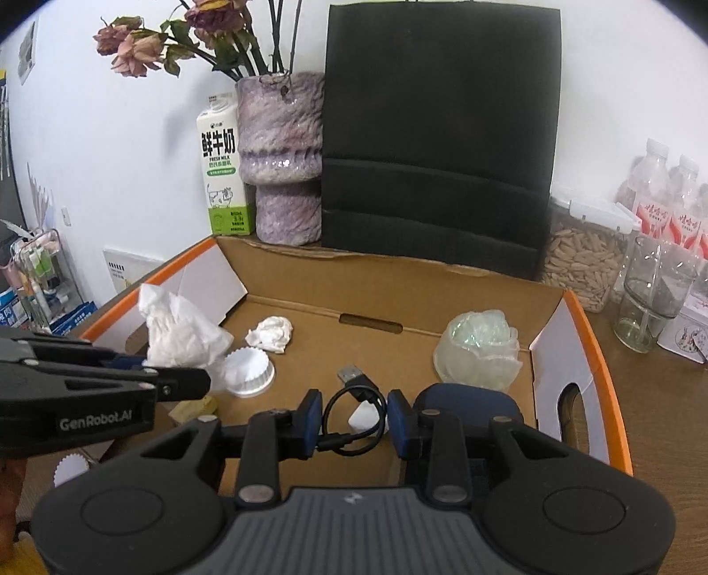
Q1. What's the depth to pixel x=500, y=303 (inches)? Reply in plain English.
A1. About 9.9 inches from the camera.

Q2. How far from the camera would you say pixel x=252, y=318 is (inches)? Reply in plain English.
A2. 12.2 inches, roughly.

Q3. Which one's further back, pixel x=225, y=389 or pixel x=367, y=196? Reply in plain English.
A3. Pixel x=367, y=196 is the more distant one.

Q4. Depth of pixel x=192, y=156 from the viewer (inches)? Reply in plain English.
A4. Close to 22.1 inches.

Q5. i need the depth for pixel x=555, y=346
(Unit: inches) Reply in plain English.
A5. About 8.7 inches.

